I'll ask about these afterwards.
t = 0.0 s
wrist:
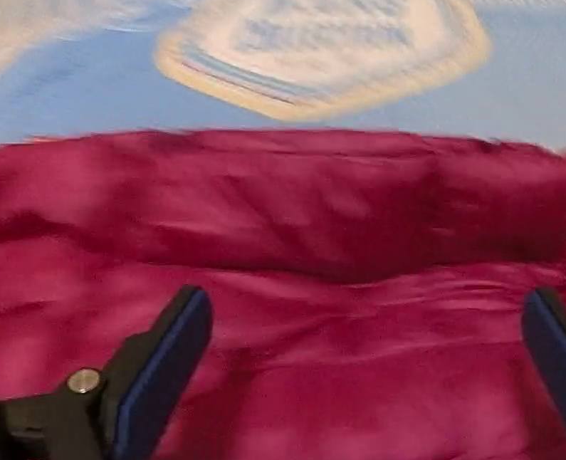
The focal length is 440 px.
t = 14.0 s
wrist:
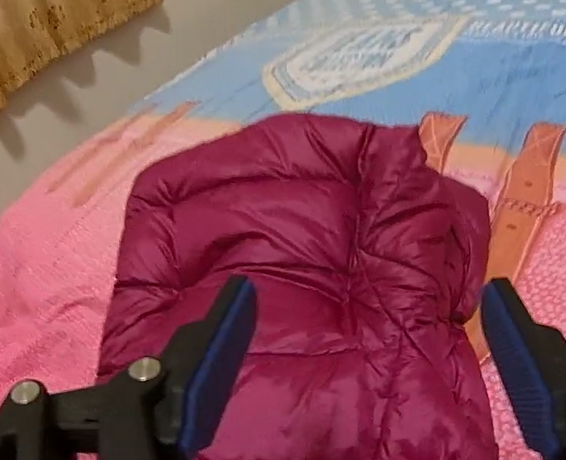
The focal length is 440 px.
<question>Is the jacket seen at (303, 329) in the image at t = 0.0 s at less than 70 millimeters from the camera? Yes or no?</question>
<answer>No</answer>
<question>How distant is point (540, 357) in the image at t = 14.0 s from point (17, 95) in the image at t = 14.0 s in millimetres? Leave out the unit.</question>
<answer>1689</answer>
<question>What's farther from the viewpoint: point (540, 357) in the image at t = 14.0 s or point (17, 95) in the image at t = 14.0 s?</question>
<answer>point (17, 95) in the image at t = 14.0 s</answer>
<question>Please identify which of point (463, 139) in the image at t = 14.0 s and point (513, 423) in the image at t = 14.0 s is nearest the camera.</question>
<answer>point (513, 423) in the image at t = 14.0 s</answer>
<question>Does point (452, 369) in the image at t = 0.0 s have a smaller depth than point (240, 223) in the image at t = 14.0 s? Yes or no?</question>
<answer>Yes</answer>
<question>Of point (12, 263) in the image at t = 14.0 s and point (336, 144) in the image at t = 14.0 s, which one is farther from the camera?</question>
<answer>point (12, 263) in the image at t = 14.0 s</answer>
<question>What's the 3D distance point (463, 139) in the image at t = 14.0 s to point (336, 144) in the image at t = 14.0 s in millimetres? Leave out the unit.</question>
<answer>184</answer>
